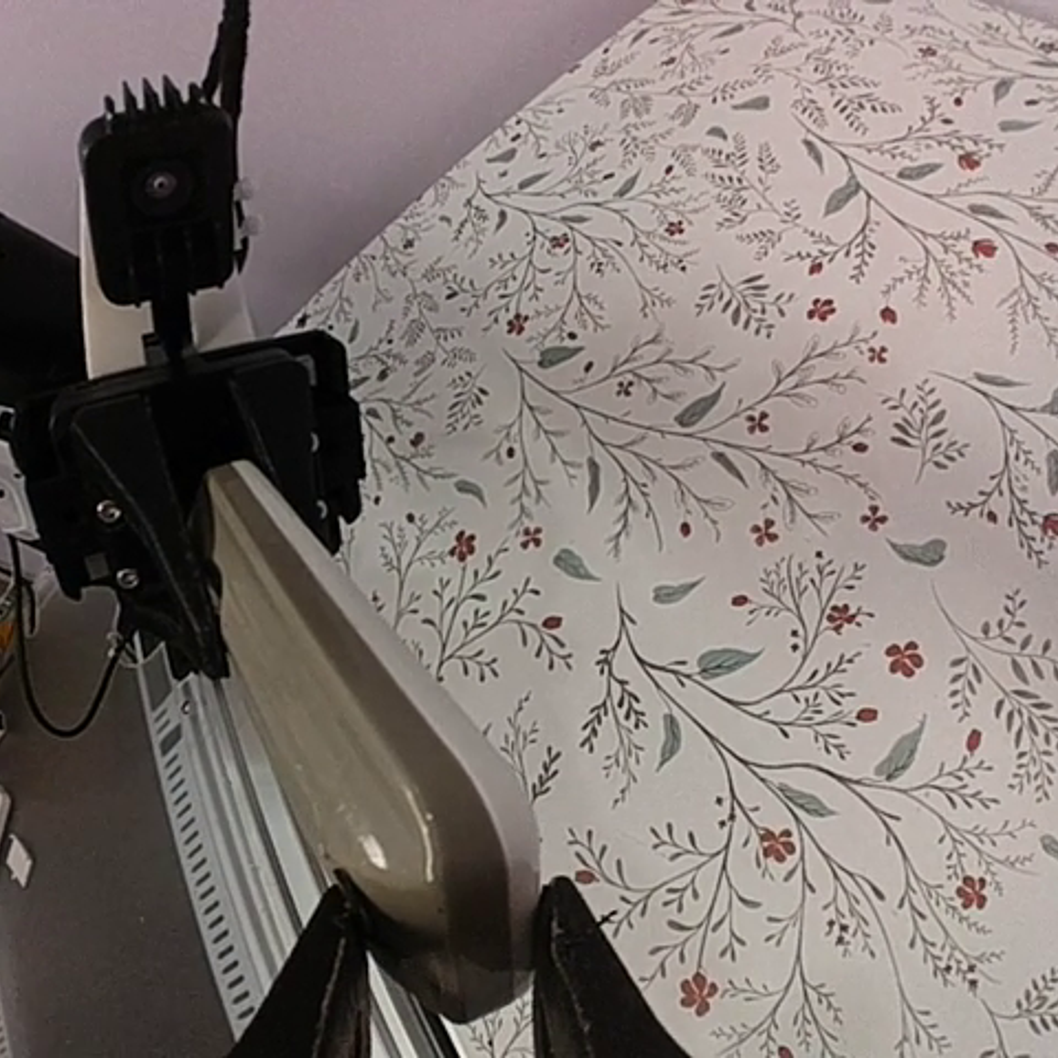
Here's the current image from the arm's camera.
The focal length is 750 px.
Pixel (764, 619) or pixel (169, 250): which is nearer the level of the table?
Pixel (764, 619).
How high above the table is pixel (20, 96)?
32.4 centimetres.
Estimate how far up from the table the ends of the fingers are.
24.6 centimetres.
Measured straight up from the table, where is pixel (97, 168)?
30.7 centimetres.
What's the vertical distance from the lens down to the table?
33.5 centimetres.
